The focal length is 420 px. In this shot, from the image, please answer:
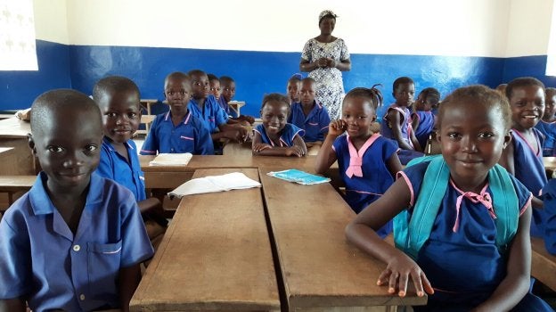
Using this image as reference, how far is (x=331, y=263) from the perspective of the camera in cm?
102

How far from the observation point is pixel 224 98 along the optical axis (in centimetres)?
503

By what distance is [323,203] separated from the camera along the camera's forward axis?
151 cm

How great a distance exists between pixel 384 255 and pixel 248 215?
50cm

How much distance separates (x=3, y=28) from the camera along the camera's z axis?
457 cm

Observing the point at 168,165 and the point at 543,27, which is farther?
the point at 543,27

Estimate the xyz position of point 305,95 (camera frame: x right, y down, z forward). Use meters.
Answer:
(0.25, -0.54, 3.78)

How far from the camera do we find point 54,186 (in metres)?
1.12

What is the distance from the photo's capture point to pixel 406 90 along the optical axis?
401 centimetres

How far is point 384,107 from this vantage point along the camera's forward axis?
302 inches

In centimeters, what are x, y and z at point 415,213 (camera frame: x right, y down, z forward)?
(39, 16, 120)

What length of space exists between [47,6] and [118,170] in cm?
557

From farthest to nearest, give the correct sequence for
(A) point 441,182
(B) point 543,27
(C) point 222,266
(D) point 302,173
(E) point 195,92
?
(B) point 543,27 > (E) point 195,92 > (D) point 302,173 > (A) point 441,182 > (C) point 222,266

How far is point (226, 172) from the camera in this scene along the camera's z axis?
1.99 m

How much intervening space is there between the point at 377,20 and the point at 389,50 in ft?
1.83

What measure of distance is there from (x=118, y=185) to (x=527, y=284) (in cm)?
117

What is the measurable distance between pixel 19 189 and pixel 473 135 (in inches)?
71.1

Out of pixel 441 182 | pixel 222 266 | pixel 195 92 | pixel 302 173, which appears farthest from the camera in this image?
pixel 195 92

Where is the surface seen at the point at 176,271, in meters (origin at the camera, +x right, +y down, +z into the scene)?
(-0.23, 0.27, 0.97)

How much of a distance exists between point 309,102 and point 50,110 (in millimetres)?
2905

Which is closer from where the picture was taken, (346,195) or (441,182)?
(441,182)

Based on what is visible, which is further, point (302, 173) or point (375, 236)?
point (302, 173)

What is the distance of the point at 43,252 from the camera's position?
41.4 inches
